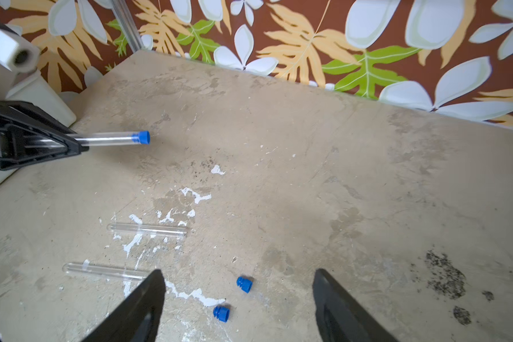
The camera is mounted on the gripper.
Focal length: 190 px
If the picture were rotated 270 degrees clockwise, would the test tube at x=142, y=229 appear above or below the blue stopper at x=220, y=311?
below
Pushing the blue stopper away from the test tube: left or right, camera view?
right
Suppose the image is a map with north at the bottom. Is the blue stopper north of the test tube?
yes
